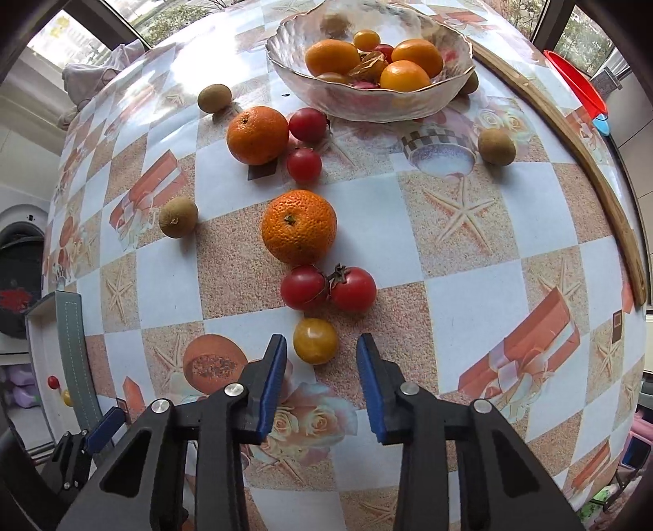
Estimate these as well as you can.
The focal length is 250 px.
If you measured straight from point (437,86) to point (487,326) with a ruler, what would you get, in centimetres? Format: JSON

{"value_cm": 12.7}

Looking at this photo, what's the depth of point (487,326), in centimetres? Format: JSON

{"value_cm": 11.4}

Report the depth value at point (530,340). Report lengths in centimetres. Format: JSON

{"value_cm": 10.7}

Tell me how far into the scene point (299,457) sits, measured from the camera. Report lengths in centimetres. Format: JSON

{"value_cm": 12.6}

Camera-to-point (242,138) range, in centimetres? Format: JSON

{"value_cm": 11.9}

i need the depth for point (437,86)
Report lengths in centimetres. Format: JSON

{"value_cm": 8.2}

